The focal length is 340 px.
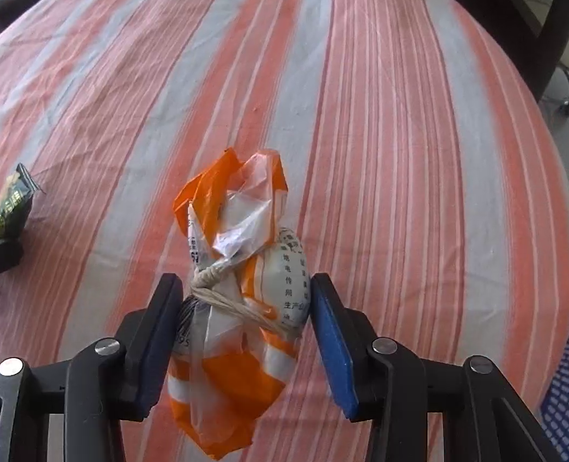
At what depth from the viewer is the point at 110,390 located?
0.204ft

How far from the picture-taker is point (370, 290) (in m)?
0.149

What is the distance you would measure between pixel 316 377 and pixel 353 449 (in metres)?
0.039

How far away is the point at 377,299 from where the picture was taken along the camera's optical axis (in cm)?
14.7

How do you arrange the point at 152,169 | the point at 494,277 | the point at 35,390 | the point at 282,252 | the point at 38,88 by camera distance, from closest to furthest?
the point at 35,390 → the point at 282,252 → the point at 494,277 → the point at 152,169 → the point at 38,88

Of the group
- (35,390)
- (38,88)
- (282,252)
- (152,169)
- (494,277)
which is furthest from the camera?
(38,88)

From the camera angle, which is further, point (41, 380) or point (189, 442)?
point (189, 442)

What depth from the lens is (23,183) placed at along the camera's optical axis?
0.531 feet

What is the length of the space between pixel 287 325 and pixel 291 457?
7.1cm

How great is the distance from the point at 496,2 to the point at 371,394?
90.3 cm

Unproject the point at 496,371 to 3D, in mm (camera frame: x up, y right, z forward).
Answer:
(-37, 56, 69)

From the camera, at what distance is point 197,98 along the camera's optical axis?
20.0 centimetres

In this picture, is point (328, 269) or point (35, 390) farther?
point (328, 269)

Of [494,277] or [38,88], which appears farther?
[38,88]

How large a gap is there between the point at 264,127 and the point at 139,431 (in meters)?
0.177

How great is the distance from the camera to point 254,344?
4.06 inches

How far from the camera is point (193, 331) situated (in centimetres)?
10.0

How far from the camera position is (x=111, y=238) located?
0.550ft

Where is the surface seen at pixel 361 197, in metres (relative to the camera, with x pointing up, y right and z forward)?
(0.016, 0.039, 0.167)

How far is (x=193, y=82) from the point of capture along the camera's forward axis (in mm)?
206

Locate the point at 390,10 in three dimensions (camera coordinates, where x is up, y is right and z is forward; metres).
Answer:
(0.169, 0.090, 0.214)

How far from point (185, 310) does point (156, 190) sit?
0.094 m

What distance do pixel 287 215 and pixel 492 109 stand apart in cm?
14.8
